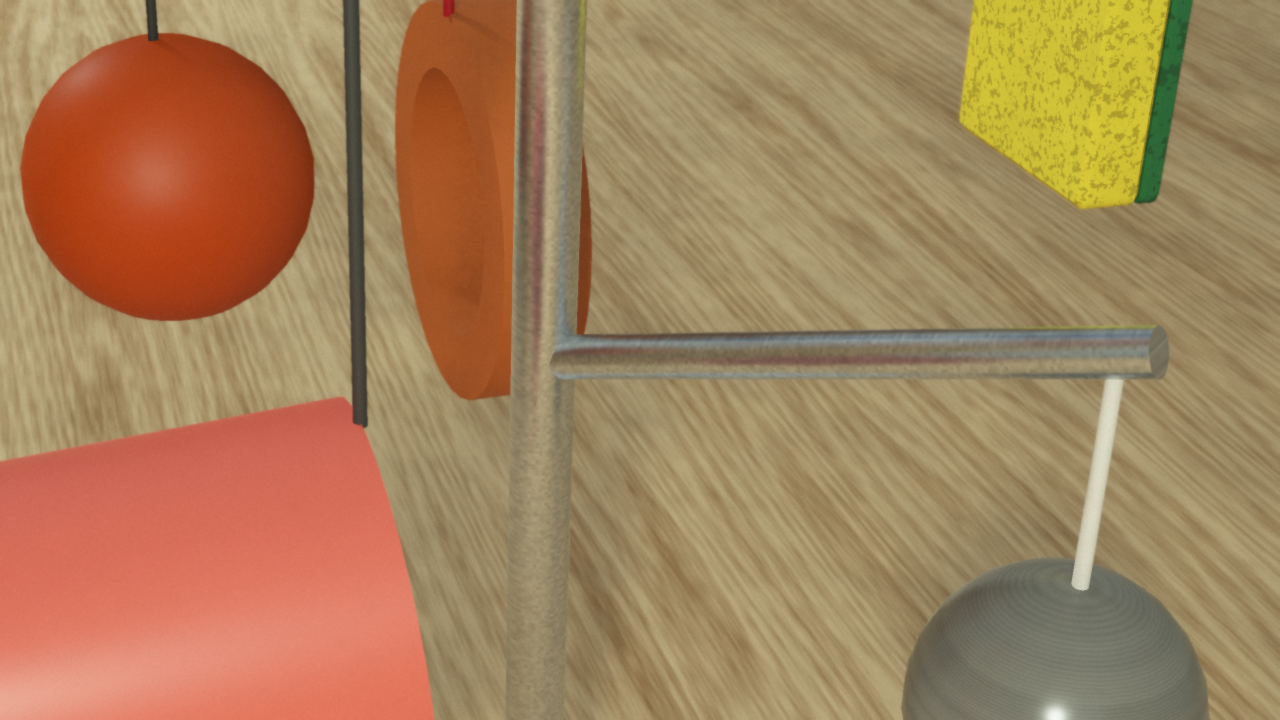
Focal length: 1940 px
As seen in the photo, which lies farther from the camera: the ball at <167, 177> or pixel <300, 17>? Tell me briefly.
Pixel <300, 17> is further.

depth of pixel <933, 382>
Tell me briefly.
It's 94.7 cm away.

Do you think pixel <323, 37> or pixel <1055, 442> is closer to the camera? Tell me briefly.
That would be pixel <1055, 442>.

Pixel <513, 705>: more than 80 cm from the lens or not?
nope

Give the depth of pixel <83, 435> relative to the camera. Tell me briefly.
It's roughly 86.2 cm from the lens.

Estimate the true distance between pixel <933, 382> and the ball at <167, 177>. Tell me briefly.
That's roughly 58.3 cm.

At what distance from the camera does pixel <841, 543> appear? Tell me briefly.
80.7 cm.

